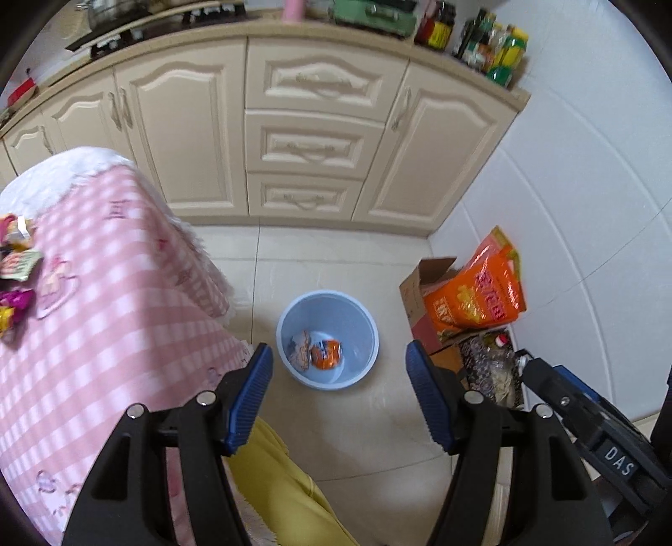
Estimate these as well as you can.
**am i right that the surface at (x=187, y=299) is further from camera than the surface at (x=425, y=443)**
no

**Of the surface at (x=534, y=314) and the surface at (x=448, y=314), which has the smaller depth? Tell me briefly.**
The surface at (x=534, y=314), I think.

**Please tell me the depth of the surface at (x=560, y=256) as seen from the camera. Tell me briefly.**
The depth is 50.3 centimetres.

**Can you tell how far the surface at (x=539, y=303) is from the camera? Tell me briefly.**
Close to 57.9 centimetres.

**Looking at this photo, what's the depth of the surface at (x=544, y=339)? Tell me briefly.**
It's 55.0 centimetres away.

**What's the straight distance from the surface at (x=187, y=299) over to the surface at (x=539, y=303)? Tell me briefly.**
About 80.7 centimetres, straight-line.

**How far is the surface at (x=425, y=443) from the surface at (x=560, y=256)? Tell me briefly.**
Roughly 74.1 centimetres in a straight line.

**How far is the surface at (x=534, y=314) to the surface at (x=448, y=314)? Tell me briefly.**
The distance is about 29.5 centimetres.

